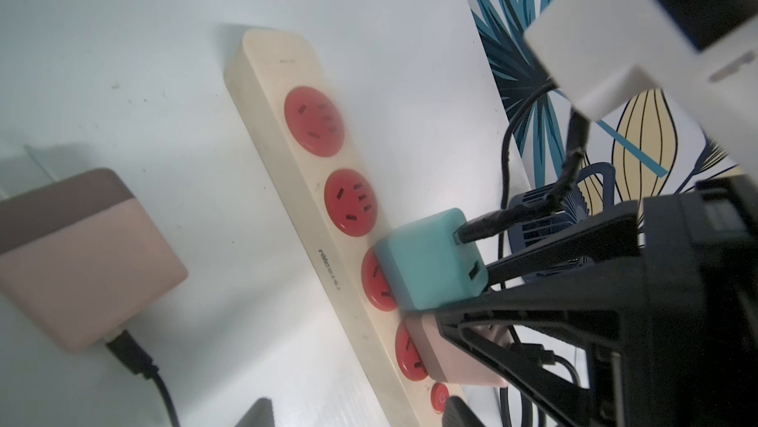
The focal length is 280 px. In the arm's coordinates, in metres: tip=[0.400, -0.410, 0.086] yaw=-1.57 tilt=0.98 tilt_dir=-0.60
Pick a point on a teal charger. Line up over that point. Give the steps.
Teal charger: pixel (429, 260)
Where the gripper would land: (276, 385)
Gap right in the picture ~ 0.044 m
Gap up in the picture ~ 0.055 m
Picture right, in the arm's axes = (cos(yaw), sin(yaw)) = (cos(-1.57), sin(-1.57)) = (0.001, -1.000)
Picture up, in the arm's axes = (-sin(yaw), cos(yaw)) = (1.000, 0.001)
Move = gap right * picture right + gap up * picture up = 0.044 * (0.001, -1.000) + 0.055 * (1.000, 0.001) = (0.055, -0.044) m
New position = tip + move = (0.400, -0.410) + (0.055, -0.044) = (0.455, -0.454) m
Distance to move = sqrt(0.055**2 + (-0.044)**2) = 0.070 m
Already lined up (within 0.02 m)? 0.070 >= 0.02, so no
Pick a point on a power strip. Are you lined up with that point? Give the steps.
Power strip: pixel (329, 274)
Where the gripper would land: (276, 385)
Gap right in the picture ~ 0.021 m
Gap up in the picture ~ 0.054 m
Picture right, in the arm's axes = (cos(yaw), sin(yaw)) = (cos(-1.57), sin(-1.57)) = (0.001, -1.000)
Picture up, in the arm's axes = (-sin(yaw), cos(yaw)) = (1.000, 0.001)
Move = gap right * picture right + gap up * picture up = 0.021 * (0.001, -1.000) + 0.054 * (1.000, 0.001) = (0.054, -0.021) m
New position = tip + move = (0.400, -0.410) + (0.054, -0.021) = (0.454, -0.431) m
Distance to move = sqrt(0.054**2 + (-0.021)**2) = 0.058 m
Lined up (within 0.02 m)? 0.058 >= 0.02, so no
